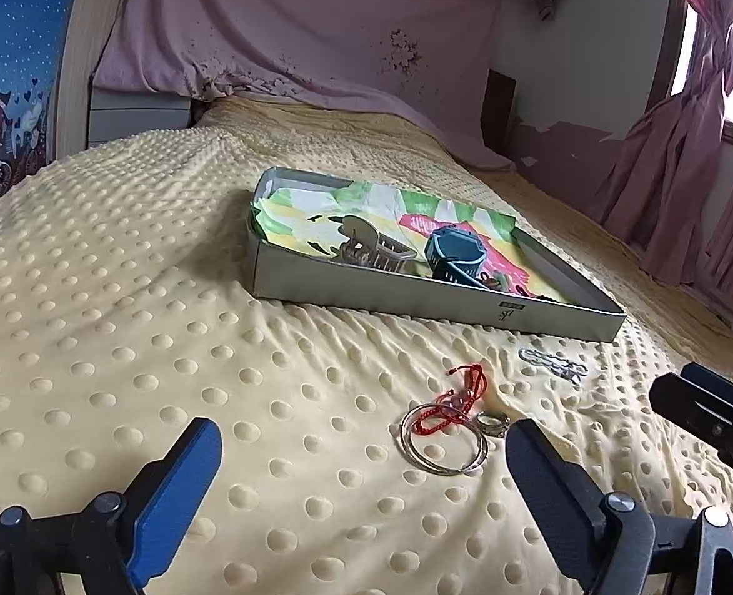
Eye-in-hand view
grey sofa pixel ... No grey sofa in view
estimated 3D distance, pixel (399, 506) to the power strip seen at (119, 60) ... Power strip not found
